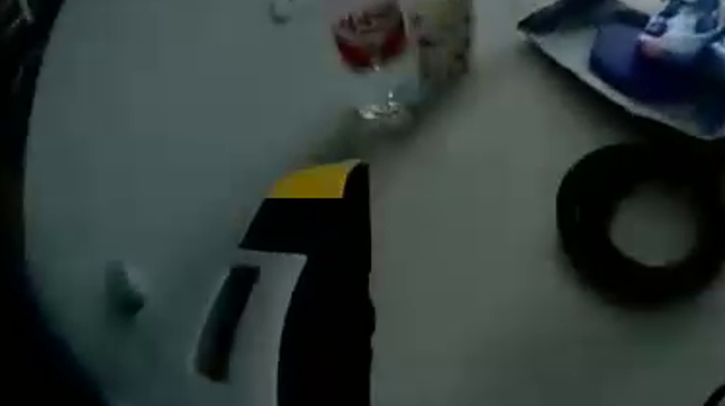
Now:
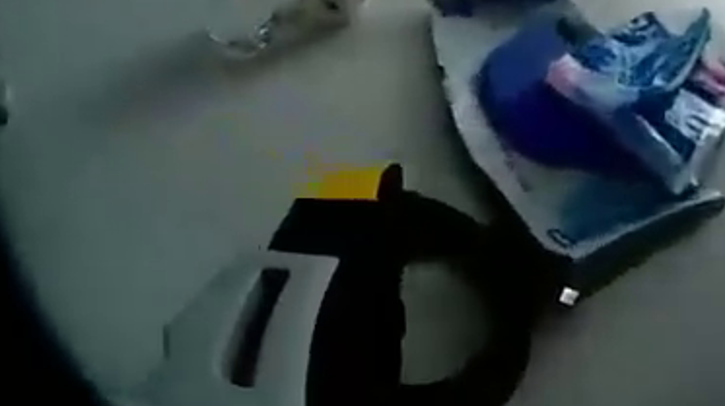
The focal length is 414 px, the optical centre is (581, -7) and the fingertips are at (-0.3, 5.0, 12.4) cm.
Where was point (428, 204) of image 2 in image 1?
[619, 146]
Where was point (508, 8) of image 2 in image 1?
[577, 18]
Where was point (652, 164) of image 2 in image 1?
out of view
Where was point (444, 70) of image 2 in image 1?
[571, 70]
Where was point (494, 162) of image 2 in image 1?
[644, 110]
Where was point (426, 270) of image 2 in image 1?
[636, 196]
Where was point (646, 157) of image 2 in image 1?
[723, 77]
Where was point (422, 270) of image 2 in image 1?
[633, 197]
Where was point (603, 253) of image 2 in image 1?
out of view
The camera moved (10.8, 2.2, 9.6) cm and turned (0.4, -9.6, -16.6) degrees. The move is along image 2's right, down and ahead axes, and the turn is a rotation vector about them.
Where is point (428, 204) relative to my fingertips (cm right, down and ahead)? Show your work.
Same point in image 1: (619, 146)
Lens distortion: too large to triangulate
Depth by eye ~ 15.9 cm
Right of the camera ~ -6.9 cm
Down from the camera ~ 9.5 cm
Offset = (right, down, depth) - fingertips = (-6.9, 9.5, 15.9) - (-0.3, 5.0, 12.4) = (-6.6, 4.5, 3.5) cm
Between the fingers? no
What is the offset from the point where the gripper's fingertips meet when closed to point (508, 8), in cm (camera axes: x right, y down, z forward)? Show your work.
Same point in image 1: (577, 18)
Lens distortion: small
With the camera's turn undone = (577, 18) rotated by (-0.4, 9.6, 16.6) degrees = (638, 29)
Shift in x = 638 - 508 = 130 px
Pixels from centre = 638 - 581 = 57 px
Depth = (focal length * move right - pixels from centre * move ahead) / shift = (414 * 10.8 - 57 * 9.6) / 130 = (4471.2 - 547.2) / 130 = 3924 / 130 = 30.2 cm
Right of the camera = (x - centre x) * depth / focal length = (508 - 581) * 30.2 / 414 = -5.3 cm
Down from the camera = (y - centre y) * depth / focal length = (8 - (-7)) * 30.2 / 414 = 1.1 cm
Offset = (right, down, depth) - fingertips = (-5.3, 1.1, 30.2) - (-0.3, 5.0, 12.4) = (-5.0, -3.9, 17.8) cm
Between the fingers? no
